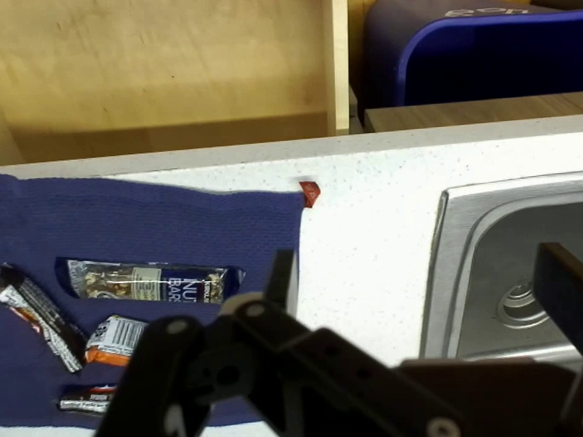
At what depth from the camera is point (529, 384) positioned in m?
0.09

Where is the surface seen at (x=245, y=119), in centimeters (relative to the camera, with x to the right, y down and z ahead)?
(-5.1, -11.2, 50.9)

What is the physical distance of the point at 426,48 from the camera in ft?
3.10

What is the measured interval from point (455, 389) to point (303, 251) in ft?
1.11

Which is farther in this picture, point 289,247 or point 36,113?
point 36,113

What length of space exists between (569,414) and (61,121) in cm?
54.2

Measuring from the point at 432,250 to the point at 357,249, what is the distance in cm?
7.9

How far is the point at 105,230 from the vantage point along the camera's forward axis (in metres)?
0.40

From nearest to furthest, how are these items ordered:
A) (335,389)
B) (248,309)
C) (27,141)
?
(335,389) < (248,309) < (27,141)

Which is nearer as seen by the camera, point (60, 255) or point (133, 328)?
point (60, 255)

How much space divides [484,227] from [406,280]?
9.6 centimetres

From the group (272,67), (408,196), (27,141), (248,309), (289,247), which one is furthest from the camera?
(27,141)

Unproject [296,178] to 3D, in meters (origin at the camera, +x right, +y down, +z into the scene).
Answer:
(0.004, -0.034, 0.376)

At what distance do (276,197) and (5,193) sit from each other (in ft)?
0.69

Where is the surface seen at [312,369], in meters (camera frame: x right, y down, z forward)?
(0.004, 0.029, 0.087)

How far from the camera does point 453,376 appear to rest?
0.09 meters

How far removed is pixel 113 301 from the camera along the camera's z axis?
0.44 meters

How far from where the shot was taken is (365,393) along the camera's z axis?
0.257 ft

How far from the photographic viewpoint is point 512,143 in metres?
0.37

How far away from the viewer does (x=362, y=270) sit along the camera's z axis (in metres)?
0.44

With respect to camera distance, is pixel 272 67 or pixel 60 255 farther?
pixel 272 67

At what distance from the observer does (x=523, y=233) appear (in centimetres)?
44.7

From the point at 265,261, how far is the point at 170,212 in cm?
9.6
